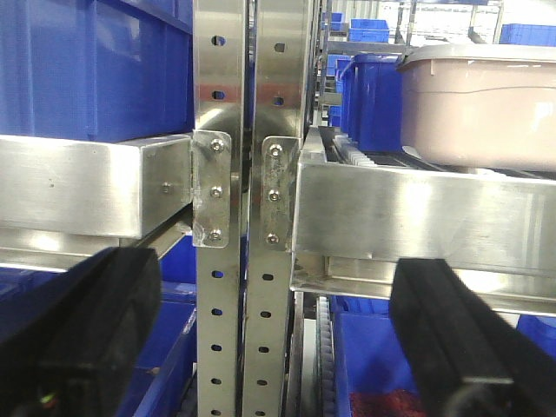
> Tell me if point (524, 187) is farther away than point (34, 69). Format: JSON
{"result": false}
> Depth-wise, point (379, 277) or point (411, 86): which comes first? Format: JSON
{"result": "point (379, 277)"}
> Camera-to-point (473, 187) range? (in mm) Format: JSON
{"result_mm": 289}
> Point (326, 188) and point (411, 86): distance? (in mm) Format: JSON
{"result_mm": 409}
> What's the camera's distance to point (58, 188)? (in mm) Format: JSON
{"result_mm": 310}
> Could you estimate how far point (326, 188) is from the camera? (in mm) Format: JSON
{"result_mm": 299}
